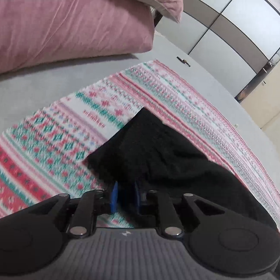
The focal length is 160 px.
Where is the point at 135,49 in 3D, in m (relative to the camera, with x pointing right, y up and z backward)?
(-0.008, 0.242, -0.381)

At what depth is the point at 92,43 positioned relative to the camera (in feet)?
0.821

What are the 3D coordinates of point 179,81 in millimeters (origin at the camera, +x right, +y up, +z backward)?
(141, 207, -533)

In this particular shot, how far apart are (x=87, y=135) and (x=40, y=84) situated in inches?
4.70

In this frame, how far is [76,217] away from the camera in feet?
0.218

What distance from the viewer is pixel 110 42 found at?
284mm

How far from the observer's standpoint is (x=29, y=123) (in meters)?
0.163

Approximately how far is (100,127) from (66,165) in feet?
0.256

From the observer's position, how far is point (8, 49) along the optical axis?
0.440 ft

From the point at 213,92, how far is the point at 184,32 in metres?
1.452

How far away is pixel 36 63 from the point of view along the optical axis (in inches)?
7.81

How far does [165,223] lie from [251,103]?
2.494 m

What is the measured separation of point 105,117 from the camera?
23.6 cm

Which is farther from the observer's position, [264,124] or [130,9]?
[264,124]

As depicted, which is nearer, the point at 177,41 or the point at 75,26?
the point at 75,26

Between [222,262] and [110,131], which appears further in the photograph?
[110,131]

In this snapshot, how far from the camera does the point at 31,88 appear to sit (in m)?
0.192
